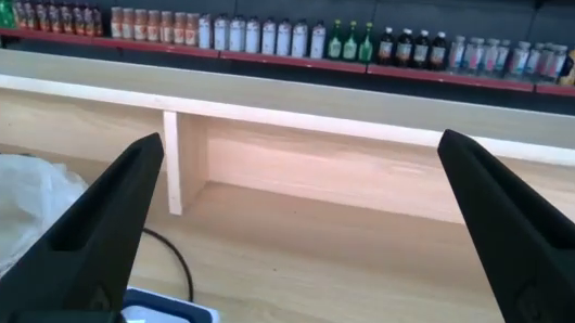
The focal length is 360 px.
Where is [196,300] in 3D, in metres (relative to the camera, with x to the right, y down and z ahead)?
(-0.091, 0.139, 0.352)

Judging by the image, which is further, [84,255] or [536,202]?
[536,202]

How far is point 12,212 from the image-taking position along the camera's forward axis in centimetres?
42.5

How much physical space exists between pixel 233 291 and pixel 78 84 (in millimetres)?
321

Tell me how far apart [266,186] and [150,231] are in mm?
177

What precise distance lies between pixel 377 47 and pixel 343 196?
59.46 inches

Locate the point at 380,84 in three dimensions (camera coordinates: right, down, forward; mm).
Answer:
(479, -404, 1869)

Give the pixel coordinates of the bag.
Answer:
(7, 207)

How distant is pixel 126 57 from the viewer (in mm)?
2090

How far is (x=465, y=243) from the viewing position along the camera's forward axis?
0.473 metres

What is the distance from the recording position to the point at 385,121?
15.75 inches

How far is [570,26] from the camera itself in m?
1.682

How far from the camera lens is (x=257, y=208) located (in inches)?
19.49

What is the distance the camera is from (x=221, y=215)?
0.476 m

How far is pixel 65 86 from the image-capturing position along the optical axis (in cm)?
44.5

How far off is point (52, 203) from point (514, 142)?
51.7cm

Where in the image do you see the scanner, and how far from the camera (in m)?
(166,321), 0.270 m

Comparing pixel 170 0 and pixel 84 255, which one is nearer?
pixel 84 255

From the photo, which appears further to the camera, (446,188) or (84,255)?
(446,188)
